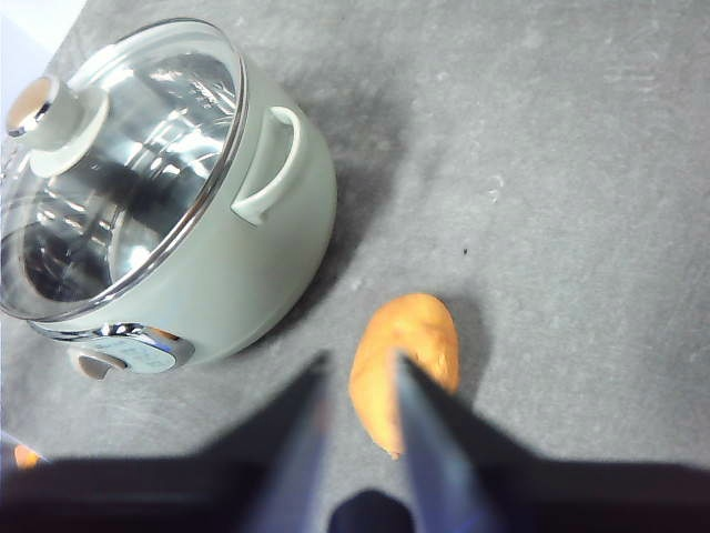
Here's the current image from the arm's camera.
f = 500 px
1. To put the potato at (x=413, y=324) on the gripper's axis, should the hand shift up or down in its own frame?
To aim directly at the potato at (x=413, y=324), the end effector must shift, in its own frame, down.
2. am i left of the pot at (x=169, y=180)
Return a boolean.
False
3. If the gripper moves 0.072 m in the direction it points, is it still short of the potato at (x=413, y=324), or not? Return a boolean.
True
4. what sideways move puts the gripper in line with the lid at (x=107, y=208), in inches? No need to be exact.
9 in to the left to line up with the lid at (x=107, y=208).
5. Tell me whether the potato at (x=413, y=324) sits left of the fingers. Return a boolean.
False
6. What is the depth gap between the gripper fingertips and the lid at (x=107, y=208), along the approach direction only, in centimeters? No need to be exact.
Close to 32 cm.
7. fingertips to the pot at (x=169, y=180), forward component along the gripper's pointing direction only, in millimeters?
316 mm from the fingertips.
